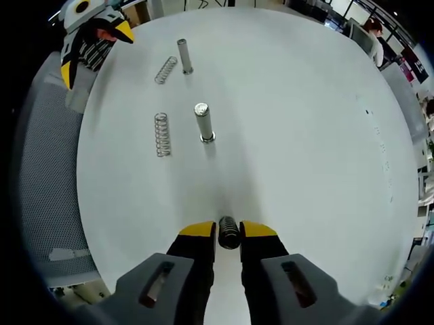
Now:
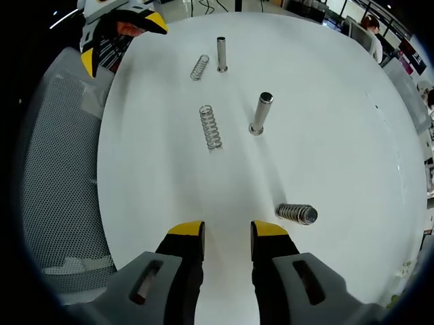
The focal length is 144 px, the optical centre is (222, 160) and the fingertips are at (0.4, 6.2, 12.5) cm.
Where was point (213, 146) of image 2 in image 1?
[162, 154]
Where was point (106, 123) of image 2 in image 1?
[85, 126]
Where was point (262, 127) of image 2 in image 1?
[211, 136]
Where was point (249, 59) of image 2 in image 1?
[221, 59]
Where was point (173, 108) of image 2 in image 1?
[135, 114]
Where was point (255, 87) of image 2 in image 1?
[219, 90]
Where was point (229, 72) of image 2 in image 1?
[194, 74]
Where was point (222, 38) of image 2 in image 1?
[183, 41]
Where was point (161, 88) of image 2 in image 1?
[130, 92]
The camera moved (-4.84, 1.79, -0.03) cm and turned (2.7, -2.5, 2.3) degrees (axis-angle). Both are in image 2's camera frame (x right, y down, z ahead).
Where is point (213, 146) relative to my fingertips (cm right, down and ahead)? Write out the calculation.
In image 1: (162, 154)
Lens distortion: too large to triangulate
Depth ≈ 15.7 cm
Right of the camera = (x − centre x) × depth / focal length = (213 − 222) × 15.7 / 144 = -1.0 cm
Down from the camera = (y − centre y) × depth / focal length = (146 − 160) × 15.7 / 144 = -1.5 cm
From the fingertips = (right, down, depth) − fingertips = (-1.0, -1.5, 15.7) − (0.4, 6.2, 12.5) = (-1.4, -7.7, 3.2) cm
Between the fingers? no
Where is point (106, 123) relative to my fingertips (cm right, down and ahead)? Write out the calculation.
In image 1: (85, 126)
Lens distortion: too large to triangulate
Depth ≈ 18.0 cm
Right of the camera ≈ -19.9 cm
Down from the camera ≈ -6.2 cm
From the fingertips = (right, down, depth) − fingertips = (-19.9, -6.2, 18.0) − (0.4, 6.2, 12.5) = (-20.3, -12.4, 5.5) cm
Between the fingers? no
